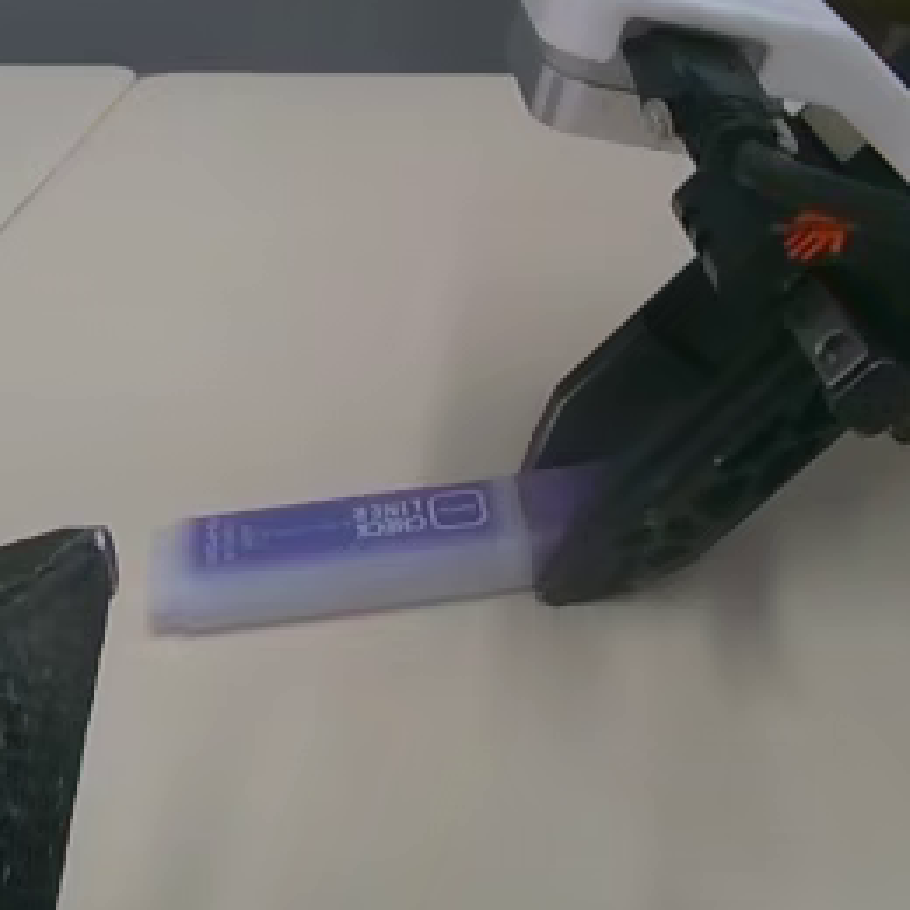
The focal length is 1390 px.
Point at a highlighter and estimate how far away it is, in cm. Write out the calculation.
Position in the image: (341, 558)
Endpoints: (153, 583), (569, 525)
Span in the image = sqrt((569 - 153)^2 + (583 - 525)^2) = 420 px
Real span ≈ 8.8 cm
Depth = focal length * real span / span in the image = 1390 * 8.8 / 420 = 29.1 cm
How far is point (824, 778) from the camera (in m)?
0.244
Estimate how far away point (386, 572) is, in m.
0.284
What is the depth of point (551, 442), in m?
0.293
